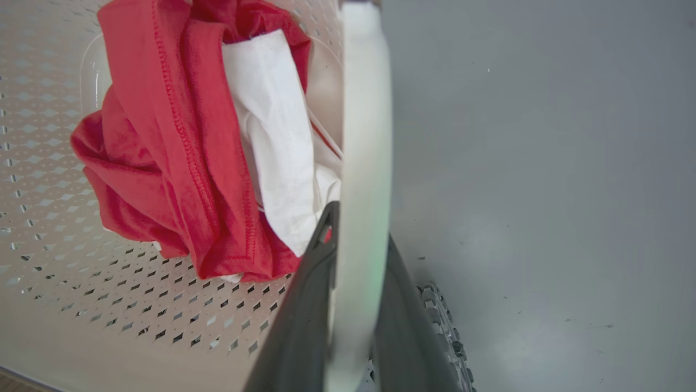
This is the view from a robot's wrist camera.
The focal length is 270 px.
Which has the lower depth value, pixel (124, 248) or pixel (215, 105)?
pixel (215, 105)

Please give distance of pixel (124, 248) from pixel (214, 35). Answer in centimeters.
roughly 19 cm

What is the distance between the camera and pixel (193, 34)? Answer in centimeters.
roughly 15 cm

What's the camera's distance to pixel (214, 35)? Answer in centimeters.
roughly 15 cm

